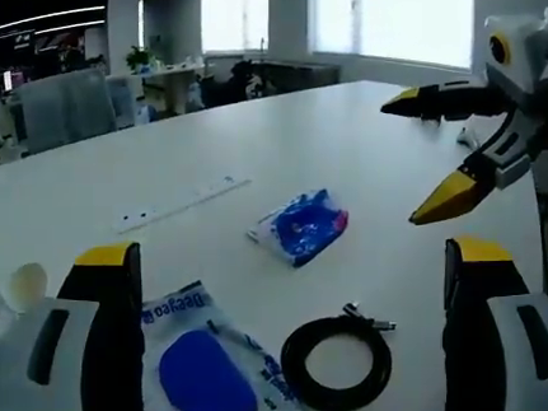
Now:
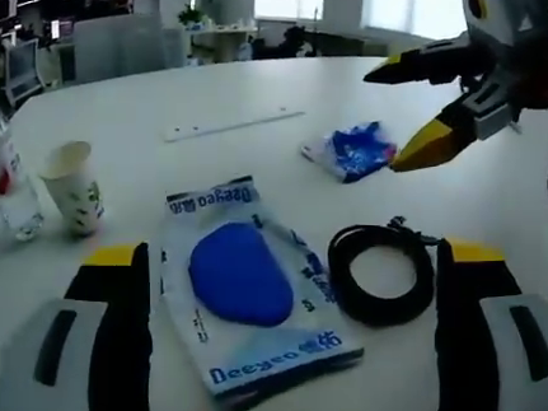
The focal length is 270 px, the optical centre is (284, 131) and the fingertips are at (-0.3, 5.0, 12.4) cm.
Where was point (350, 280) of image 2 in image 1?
[307, 376]
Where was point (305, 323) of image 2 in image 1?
out of view
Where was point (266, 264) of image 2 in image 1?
[226, 368]
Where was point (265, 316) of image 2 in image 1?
out of view
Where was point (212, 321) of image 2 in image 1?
out of view
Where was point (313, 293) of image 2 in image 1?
[273, 393]
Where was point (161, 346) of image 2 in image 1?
out of view
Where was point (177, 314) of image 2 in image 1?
out of view
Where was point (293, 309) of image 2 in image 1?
[257, 410]
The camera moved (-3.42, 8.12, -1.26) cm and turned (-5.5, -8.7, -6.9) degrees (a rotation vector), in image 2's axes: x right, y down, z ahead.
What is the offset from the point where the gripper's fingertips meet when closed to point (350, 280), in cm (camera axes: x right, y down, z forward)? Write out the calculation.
Match in image 1: (307, 376)
Lens distortion: too large to triangulate
Depth ≈ 19.4 cm
Right of the camera ≈ 5.4 cm
Down from the camera ≈ 12.2 cm
Offset = (right, down, depth) - fingertips = (5.4, 12.2, 19.4) - (-0.3, 5.0, 12.4) = (5.7, 7.2, 7.0) cm
Is that point where the fingertips would close? no
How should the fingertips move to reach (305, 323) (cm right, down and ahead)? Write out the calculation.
Match in image 1: out of view, so can't triangulate
Depth ≈ 15.8 cm
Right of the camera ≈ 1.5 cm
Down from the camera ≈ 13.8 cm
Offset = (right, down, depth) - fingertips = (1.5, 13.8, 15.8) - (-0.3, 5.0, 12.4) = (1.8, 8.8, 3.4) cm
Is that point where the fingertips would close? no
